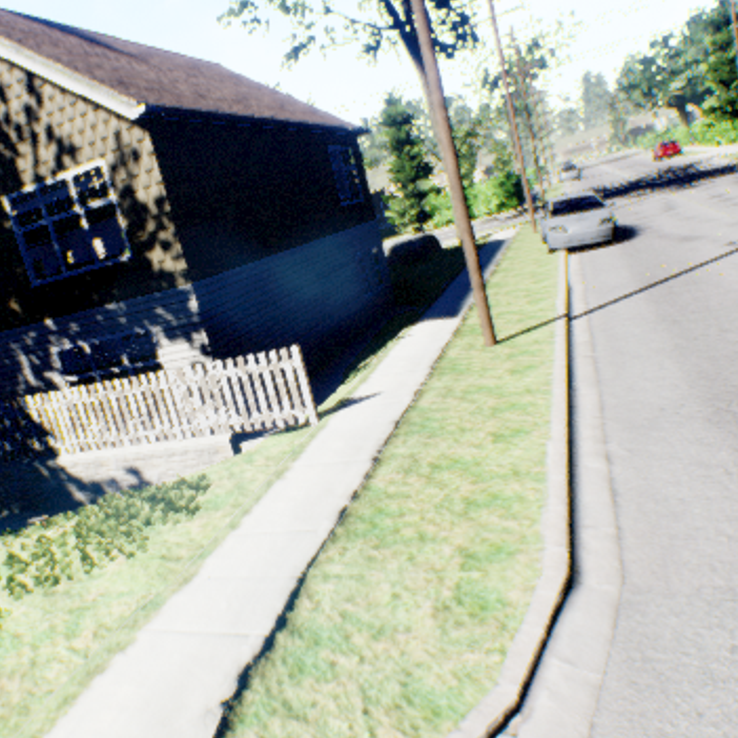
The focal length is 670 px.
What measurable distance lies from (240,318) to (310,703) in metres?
11.3

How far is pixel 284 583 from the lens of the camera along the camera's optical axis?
5.86 metres

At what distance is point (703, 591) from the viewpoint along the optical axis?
16.4ft

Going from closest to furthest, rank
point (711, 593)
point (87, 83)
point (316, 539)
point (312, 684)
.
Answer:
point (312, 684) < point (711, 593) < point (316, 539) < point (87, 83)

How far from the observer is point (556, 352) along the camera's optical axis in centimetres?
1120

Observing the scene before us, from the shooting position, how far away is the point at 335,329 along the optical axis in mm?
20660

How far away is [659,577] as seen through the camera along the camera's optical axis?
525 cm

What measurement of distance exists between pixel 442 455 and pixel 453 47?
107 feet

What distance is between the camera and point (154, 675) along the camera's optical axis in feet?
16.0

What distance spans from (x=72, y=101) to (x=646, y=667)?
43.5 ft

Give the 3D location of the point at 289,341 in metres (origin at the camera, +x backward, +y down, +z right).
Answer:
(-17.21, -0.72, -2.15)

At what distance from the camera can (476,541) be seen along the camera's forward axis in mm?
5958

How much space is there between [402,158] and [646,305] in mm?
41032

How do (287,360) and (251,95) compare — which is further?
(251,95)

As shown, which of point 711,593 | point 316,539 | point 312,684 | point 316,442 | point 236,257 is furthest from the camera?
point 236,257

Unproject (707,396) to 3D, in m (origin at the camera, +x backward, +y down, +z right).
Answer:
(-8.40, 0.29, 3.70)

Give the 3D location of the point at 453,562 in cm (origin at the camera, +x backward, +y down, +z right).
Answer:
(-569, 156, 63)

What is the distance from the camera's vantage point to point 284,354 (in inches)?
405

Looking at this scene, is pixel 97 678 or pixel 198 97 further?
pixel 198 97

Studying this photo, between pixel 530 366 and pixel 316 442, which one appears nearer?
pixel 316 442

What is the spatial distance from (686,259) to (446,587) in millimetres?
13733

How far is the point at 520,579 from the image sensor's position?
5.30 meters

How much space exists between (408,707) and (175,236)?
10687 millimetres
